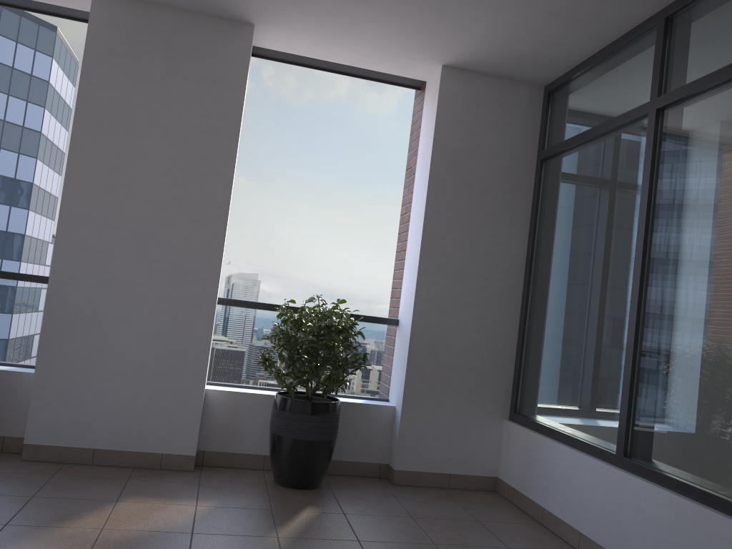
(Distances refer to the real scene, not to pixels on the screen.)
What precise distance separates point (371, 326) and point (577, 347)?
149 cm

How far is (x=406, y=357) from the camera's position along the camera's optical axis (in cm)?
433

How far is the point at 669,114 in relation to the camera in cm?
322

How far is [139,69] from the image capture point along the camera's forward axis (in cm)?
399

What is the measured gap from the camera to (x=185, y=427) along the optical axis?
397cm

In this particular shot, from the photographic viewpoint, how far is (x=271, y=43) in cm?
441

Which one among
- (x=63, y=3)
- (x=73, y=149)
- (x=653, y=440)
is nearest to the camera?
(x=653, y=440)

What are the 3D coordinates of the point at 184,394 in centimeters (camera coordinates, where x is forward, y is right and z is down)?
(398, -114, 75)

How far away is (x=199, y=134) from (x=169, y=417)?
71.0 inches

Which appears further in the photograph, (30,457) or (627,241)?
(30,457)

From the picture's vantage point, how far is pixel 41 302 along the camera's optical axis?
4139mm

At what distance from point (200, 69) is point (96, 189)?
1.00m

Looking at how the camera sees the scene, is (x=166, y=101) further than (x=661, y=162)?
Yes

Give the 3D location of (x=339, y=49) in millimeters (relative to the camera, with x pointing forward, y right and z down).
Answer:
(4381, -185, -1554)

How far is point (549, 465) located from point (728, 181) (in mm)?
1900

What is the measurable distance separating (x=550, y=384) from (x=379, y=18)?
2.50 meters

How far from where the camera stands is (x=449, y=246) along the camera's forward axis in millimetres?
4392

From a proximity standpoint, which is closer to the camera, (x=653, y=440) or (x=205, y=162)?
(x=653, y=440)

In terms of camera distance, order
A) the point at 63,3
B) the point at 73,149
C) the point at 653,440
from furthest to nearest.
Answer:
the point at 63,3 > the point at 73,149 > the point at 653,440

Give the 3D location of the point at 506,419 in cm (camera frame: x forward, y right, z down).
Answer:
(442, 98, 101)

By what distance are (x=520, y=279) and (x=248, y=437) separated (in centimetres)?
216

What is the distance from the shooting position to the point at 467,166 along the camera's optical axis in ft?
14.6

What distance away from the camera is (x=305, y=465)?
3834mm
